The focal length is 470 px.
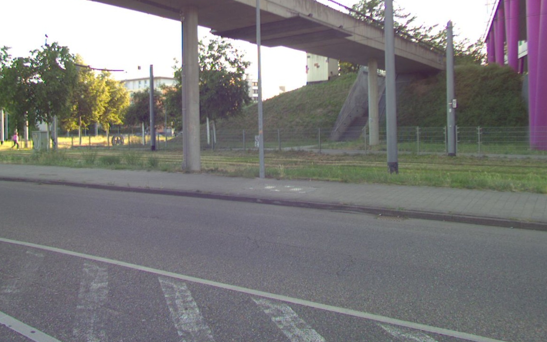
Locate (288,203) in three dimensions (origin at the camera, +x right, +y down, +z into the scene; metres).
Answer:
(0.30, 0.67, 10.48)

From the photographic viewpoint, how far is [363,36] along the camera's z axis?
26.3 metres

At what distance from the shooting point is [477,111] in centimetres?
3411

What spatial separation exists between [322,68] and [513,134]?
63.5ft

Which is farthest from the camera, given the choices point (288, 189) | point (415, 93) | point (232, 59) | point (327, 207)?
point (415, 93)

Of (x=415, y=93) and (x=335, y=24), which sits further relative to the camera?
(x=415, y=93)

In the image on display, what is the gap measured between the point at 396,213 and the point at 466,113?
1101 inches

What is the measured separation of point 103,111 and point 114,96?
348 cm

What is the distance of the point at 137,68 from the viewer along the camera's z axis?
3056cm

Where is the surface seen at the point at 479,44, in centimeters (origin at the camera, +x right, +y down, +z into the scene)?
(2898, -1760, 7120)

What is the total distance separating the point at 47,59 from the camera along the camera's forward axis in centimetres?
2209

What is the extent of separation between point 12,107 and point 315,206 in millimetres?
17970

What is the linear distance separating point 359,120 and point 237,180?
29570 millimetres

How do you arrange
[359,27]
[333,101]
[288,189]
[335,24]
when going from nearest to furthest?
[288,189], [335,24], [359,27], [333,101]

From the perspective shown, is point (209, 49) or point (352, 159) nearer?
point (352, 159)

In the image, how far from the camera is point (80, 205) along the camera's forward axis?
395 inches

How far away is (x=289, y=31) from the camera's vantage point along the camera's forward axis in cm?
2157

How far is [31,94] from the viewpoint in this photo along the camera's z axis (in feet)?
73.3

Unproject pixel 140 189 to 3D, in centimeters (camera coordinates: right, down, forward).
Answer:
(-358, 49, 1250)

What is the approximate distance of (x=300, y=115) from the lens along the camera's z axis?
4260 cm

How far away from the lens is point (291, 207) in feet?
33.8

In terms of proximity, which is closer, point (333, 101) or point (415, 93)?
point (415, 93)

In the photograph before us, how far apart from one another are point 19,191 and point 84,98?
43.0m
